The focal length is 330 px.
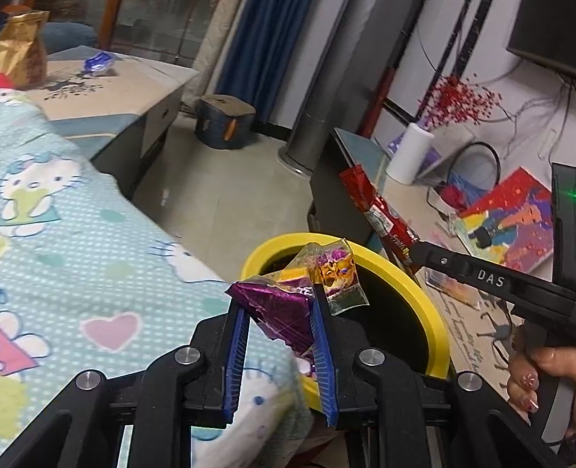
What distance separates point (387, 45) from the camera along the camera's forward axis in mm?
1538

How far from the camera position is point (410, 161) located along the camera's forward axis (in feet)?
3.261

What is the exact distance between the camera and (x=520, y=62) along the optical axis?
781mm

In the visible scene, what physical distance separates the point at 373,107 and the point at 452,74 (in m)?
0.656

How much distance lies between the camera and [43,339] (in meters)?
0.146

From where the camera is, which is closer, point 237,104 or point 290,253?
point 290,253

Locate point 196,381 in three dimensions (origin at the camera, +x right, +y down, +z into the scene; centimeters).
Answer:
(-2.2, 3.6, 7.2)

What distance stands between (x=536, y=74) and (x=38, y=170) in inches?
47.59

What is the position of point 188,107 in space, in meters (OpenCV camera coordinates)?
(-0.630, -0.792, 1.895)

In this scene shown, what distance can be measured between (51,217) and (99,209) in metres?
0.045

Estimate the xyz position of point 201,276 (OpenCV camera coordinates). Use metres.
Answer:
(-0.068, 0.034, 0.250)

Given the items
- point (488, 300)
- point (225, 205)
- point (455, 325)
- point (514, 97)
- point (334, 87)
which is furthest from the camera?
point (334, 87)

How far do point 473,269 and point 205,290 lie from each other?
0.622 ft

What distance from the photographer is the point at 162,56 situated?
6.515 ft

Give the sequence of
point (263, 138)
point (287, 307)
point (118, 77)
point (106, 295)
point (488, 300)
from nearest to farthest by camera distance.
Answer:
point (287, 307) < point (106, 295) < point (488, 300) < point (118, 77) < point (263, 138)

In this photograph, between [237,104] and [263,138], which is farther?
[263,138]

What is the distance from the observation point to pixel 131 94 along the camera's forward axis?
0.897 meters

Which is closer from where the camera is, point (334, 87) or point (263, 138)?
point (334, 87)

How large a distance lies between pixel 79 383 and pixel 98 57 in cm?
130.3

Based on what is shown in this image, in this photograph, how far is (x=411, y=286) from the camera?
436mm

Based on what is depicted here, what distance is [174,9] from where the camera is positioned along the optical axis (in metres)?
1.790

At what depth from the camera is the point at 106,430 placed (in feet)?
0.185

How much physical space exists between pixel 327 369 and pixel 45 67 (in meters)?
1.142
